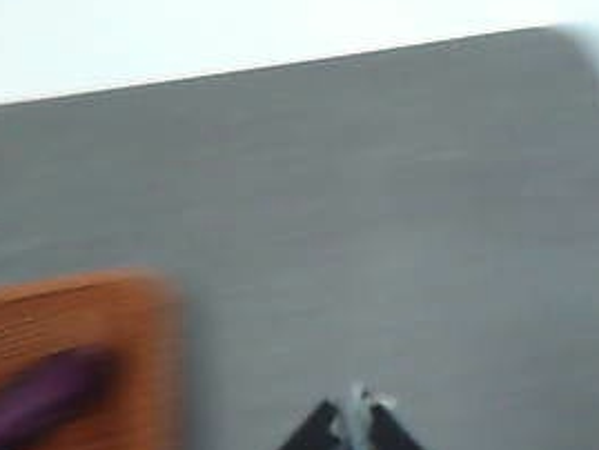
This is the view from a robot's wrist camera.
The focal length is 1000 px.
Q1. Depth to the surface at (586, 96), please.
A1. 89.9 centimeters.

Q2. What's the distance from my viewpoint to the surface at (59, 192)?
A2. 82.7 centimeters.

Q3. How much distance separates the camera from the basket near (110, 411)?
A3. 65.5 centimeters.

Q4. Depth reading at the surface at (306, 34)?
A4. 92.1 centimeters.

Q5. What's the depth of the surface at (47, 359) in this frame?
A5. 63.9 centimeters.

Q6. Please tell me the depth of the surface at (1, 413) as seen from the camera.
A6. 60.1 centimeters.

